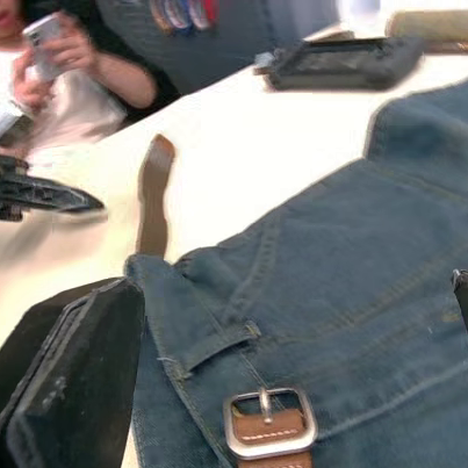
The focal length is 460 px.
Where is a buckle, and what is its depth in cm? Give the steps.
Pixel: (247, 452)
Opposite edges: (224, 429), (314, 415)
Size in the image = √((314 - 224)² + (429 - 415)²) = 91 px
True size ≈ 4.3 cm
Depth = focal length · true size / size in the image = 460 · 4.3 / 91 = 21.7 cm
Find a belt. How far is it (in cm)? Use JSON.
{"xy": [271, 441], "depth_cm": 20.3}
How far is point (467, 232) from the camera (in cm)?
29.5
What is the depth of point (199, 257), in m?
0.358
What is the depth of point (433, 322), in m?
0.248
